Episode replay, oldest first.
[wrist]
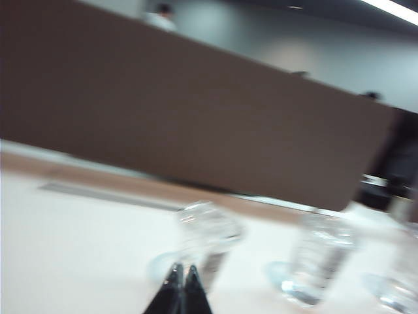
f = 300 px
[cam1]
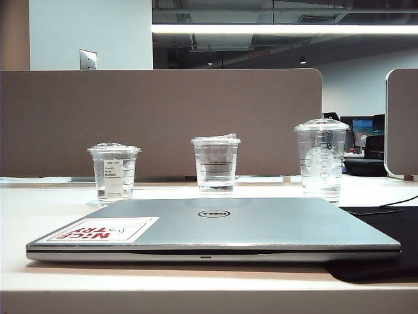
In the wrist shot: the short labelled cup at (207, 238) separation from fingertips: 30.0 cm
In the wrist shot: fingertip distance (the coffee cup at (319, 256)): 39.9 cm
